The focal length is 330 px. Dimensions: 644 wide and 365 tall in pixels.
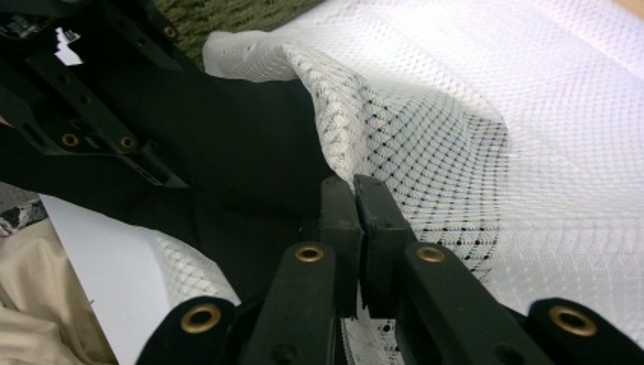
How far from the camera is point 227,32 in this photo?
260 mm

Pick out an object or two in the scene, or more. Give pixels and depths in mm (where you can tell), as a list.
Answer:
- mesh bag (533, 137)
- black cloth (245, 145): 175 mm

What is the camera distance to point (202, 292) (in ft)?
0.66

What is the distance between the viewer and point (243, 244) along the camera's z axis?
0.626ft

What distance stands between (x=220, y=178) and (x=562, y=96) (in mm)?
278

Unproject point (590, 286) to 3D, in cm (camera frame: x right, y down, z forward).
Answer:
(15.5, 6.0, 18.9)

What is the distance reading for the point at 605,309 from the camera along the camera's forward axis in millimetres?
188

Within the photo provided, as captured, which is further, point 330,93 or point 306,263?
point 330,93

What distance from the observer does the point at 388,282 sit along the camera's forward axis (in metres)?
0.08

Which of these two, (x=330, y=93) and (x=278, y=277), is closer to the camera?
(x=278, y=277)

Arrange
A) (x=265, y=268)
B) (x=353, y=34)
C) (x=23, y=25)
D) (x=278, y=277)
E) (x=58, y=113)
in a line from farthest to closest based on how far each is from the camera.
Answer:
(x=353, y=34)
(x=265, y=268)
(x=58, y=113)
(x=23, y=25)
(x=278, y=277)

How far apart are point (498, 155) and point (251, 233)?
184 mm

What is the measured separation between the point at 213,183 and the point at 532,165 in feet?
0.73

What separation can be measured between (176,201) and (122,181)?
0.110 feet

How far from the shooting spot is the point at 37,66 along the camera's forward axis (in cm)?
12.6

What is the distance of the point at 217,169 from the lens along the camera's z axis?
0.576 feet

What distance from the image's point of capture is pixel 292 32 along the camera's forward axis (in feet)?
1.00

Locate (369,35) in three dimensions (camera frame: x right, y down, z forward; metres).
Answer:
(0.044, -0.134, 0.302)
